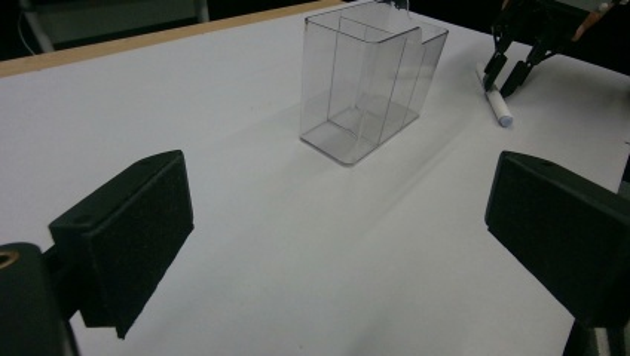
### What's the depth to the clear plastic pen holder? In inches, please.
8.4 inches

